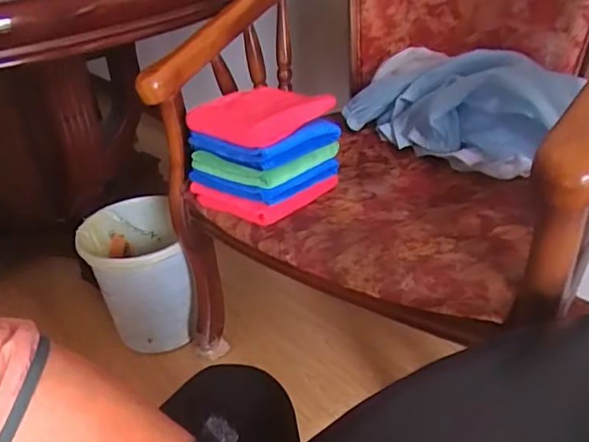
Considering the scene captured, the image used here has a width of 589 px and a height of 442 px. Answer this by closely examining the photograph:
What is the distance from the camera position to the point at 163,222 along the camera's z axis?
122.3cm

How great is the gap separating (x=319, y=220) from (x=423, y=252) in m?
0.159

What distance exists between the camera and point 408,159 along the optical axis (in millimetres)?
909

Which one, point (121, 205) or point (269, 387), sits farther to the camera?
point (121, 205)

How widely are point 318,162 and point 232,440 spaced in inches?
20.64

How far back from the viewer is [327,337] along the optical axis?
118.5 centimetres

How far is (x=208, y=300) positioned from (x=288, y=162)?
446mm

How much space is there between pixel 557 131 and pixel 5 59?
72.0 cm

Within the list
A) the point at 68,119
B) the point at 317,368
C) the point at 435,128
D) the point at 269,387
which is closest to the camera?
the point at 269,387

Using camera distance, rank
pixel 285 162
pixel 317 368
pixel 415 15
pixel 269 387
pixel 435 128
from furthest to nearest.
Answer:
pixel 317 368, pixel 415 15, pixel 435 128, pixel 285 162, pixel 269 387

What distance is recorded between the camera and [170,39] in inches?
34.37

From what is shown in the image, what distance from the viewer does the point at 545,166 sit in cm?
44.9

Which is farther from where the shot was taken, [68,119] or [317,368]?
[68,119]

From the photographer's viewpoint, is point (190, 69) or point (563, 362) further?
point (190, 69)

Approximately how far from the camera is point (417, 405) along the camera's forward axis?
41.3cm

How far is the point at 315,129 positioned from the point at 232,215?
0.571 ft

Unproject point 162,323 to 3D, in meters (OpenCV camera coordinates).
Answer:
(-0.284, 0.220, 1.117)

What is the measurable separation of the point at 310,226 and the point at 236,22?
0.369 metres

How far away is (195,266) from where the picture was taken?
102.1 centimetres

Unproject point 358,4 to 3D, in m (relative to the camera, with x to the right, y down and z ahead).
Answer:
(0.113, -0.387, 0.951)

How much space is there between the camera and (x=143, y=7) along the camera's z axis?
83.0 cm

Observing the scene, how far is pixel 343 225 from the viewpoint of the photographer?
0.743m

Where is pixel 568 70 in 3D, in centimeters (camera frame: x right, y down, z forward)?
(40.8, -22.4, 81.5)
